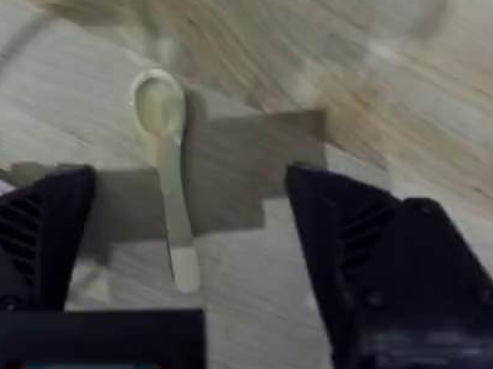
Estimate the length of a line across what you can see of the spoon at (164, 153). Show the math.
Physical span ≈ 11.0 cm
Opposite edges: (154, 70), (182, 291)
Span in the image = √((182 - 154)² + (291 - 70)²) = 223 px
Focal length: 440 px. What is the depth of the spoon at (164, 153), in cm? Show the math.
Depth = focal length × physical span / span in the image = 440 × 11.0 / 223 = 21.7 cm
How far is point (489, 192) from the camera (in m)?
0.228
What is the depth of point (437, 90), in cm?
21.1
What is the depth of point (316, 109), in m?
0.208
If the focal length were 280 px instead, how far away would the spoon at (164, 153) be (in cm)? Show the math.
Depth = focal length × physical span / span in the image = 280 × 11.0 / 223 = 13.8 cm
